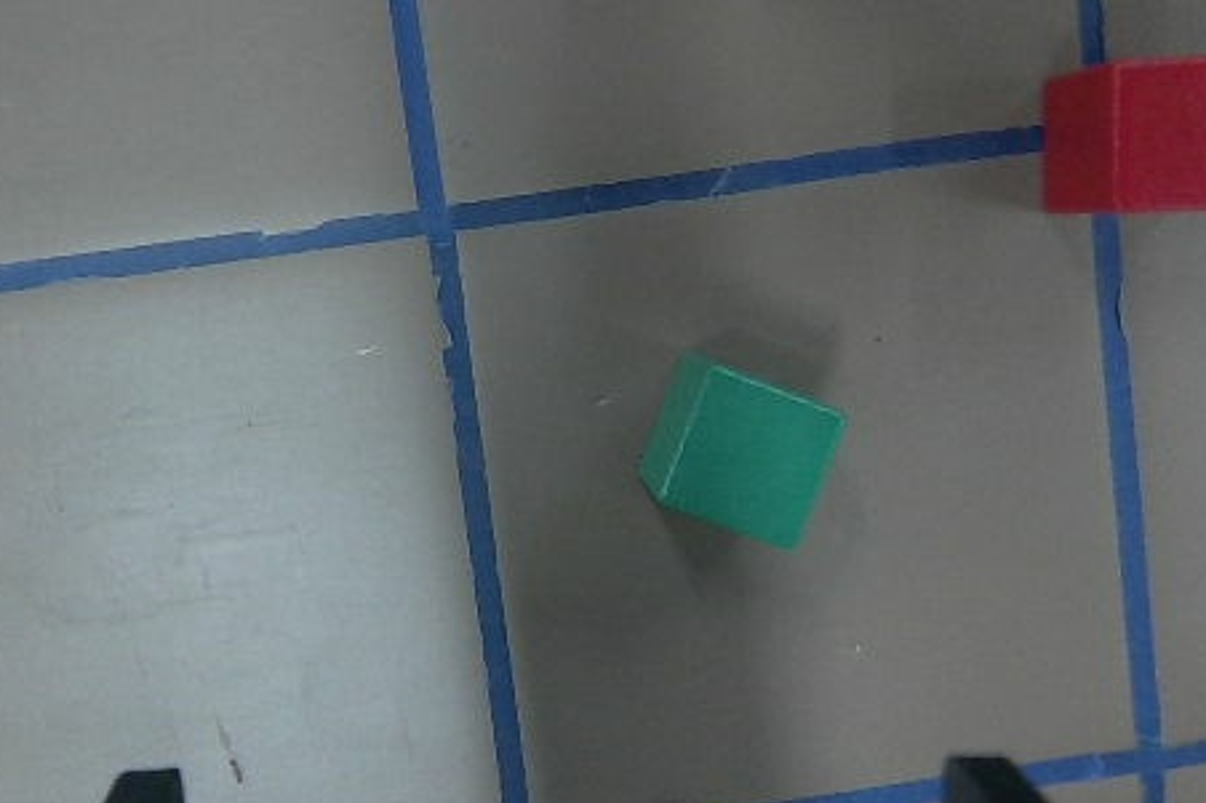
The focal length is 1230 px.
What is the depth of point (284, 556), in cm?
45.7
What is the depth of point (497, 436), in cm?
45.3
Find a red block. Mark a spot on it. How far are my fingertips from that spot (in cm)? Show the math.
Where the fingertips would meet: pixel (553, 788), depth ≈ 16.0 cm
Red block: pixel (1140, 134), depth ≈ 39.6 cm
Forward = object depth − fingertip depth = 39.6 − 16.0 = 23.6 cm
Right of the fingertips ≈ 20.6 cm
Down from the fingertips ≈ -12.4 cm
Straight-line distance = √(forward² + right² + down²) = √(23.6² + 20.6² + (-12.4)²) = 33.7 cm
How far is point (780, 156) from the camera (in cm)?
44.4
